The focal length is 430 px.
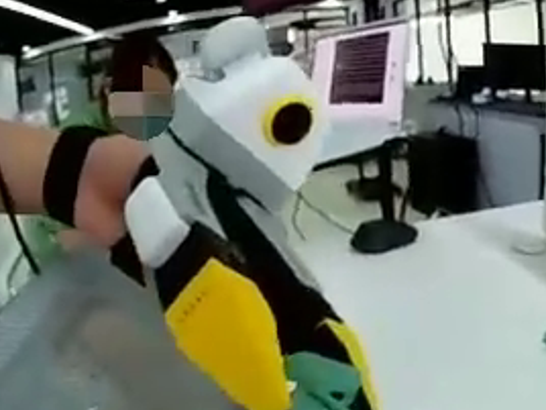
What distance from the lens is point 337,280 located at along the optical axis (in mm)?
530

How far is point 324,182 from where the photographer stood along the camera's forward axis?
3.986 meters

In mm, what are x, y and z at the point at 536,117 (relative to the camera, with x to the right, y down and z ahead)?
(1364, -488, 1935)

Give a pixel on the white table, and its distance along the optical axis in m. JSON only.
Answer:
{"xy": [498, 313], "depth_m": 0.397}

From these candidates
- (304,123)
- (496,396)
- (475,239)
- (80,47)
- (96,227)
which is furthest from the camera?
(80,47)

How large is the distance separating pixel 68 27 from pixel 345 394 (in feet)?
22.002

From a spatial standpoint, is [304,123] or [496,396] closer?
[304,123]

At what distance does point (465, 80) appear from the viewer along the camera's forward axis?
8.836ft

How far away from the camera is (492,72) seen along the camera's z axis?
2.575 metres

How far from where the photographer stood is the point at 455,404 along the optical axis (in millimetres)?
291

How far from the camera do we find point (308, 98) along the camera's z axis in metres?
0.205

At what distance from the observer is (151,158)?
184mm

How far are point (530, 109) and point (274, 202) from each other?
256.4cm

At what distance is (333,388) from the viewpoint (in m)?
0.132

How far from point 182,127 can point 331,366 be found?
12.5 cm

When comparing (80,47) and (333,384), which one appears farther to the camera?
(80,47)

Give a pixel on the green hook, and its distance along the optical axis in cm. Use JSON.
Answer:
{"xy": [324, 388], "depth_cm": 13.0}

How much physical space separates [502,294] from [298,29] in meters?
5.776

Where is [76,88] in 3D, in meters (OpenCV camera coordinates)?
(-2.886, -1.623, 5.576)
